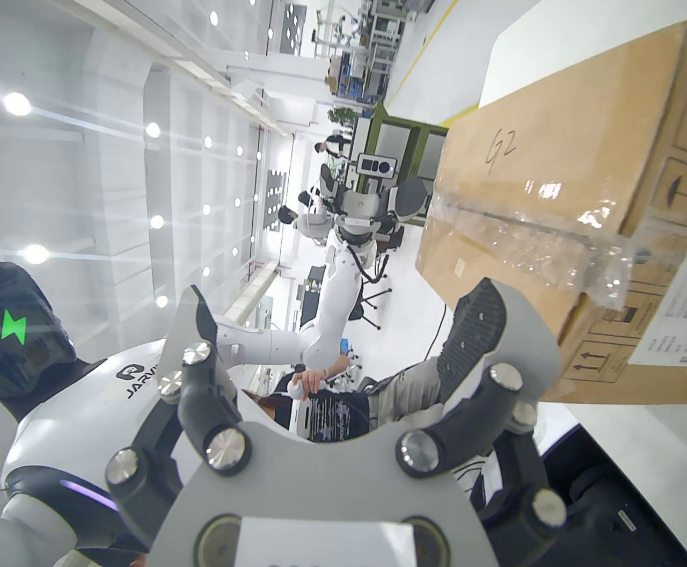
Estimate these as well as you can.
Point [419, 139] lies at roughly 1556 mm from the camera.
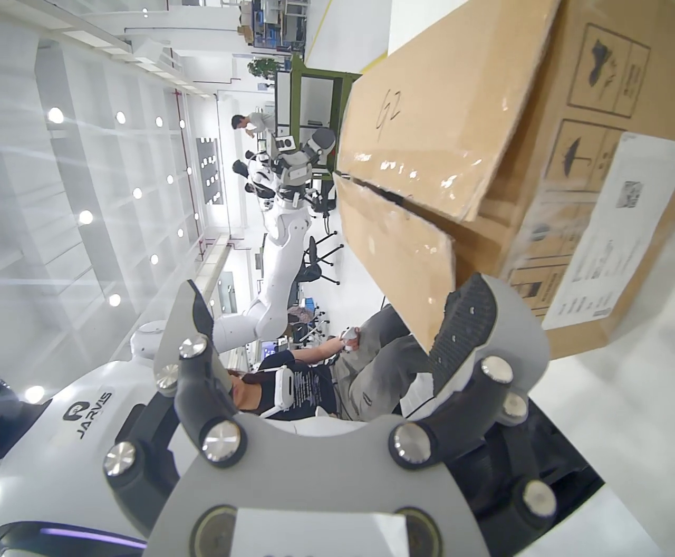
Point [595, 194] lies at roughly 129 mm from the camera.
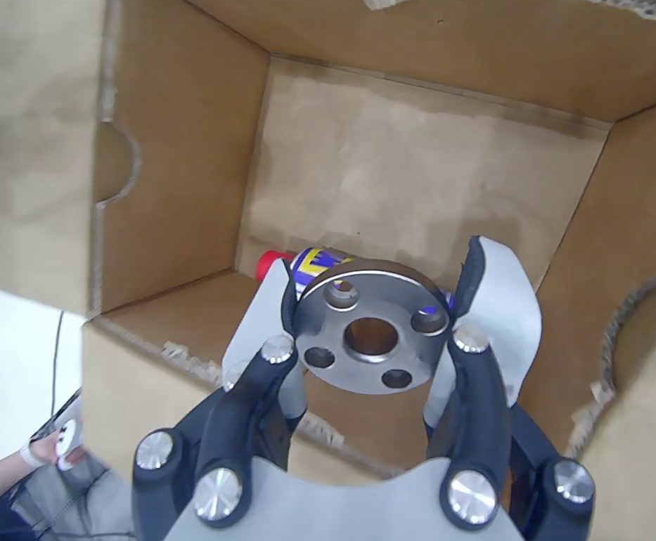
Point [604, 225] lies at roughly 182 mm from the camera.
